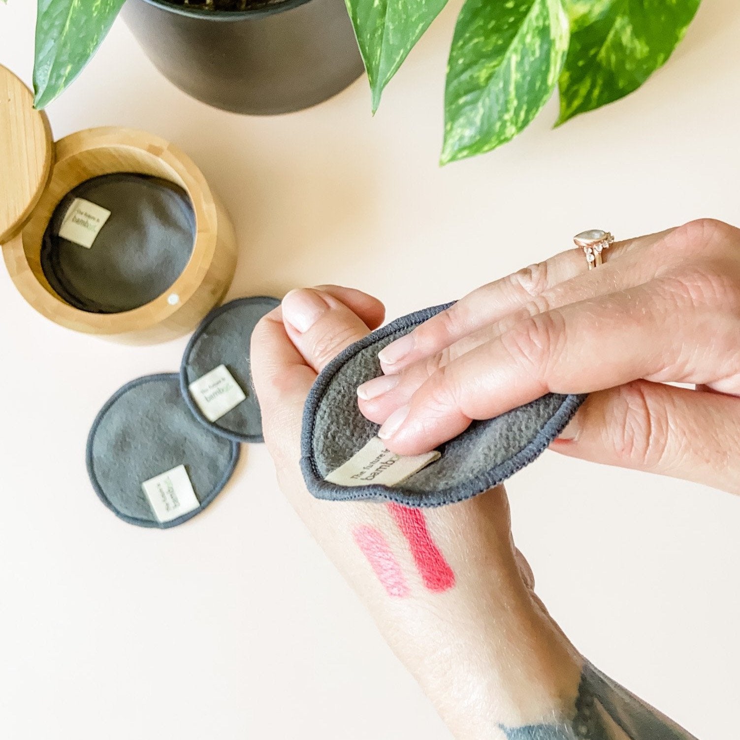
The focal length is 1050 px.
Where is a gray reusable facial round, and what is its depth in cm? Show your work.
Position in the image: (458, 454)
Endpoints: (305, 421), (547, 445)
Size in the image = √((547 - 305)² + (445 - 421)²) = 243 px
Physical size ≈ 7.0 cm
Distance = focal length · physical size / size in the image = 1050 · 7.0 / 243 = 30.2 cm
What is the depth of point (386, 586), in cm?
34.4
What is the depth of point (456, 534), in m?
0.339
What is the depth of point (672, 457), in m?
0.309
